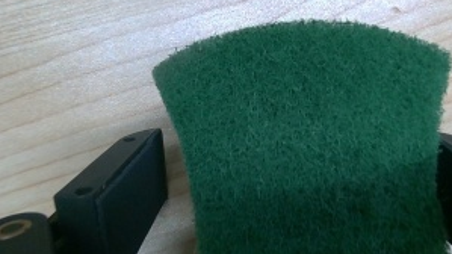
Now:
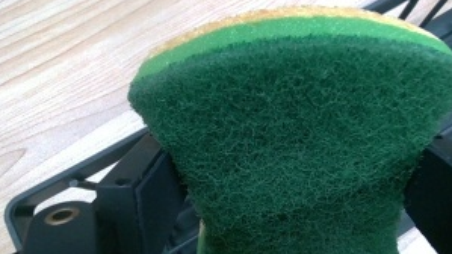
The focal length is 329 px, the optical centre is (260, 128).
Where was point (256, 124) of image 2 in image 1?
moved
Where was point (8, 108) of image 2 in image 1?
out of view
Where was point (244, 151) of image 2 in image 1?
moved
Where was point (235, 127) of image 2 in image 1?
moved
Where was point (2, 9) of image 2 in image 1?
out of view
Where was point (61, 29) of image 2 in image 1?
out of view
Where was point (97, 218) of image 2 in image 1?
on the gripper
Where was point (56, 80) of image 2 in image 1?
out of view
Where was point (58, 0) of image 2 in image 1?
out of view
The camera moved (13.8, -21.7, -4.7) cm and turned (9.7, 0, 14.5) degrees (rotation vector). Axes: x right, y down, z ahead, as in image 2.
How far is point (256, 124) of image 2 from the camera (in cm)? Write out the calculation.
Match in image 1: it moved, so can't triangulate
Estimated depth ≈ 7.2 cm
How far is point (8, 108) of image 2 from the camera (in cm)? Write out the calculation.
Match in image 1: out of view, so can't triangulate
Estimated depth ≈ 21.1 cm
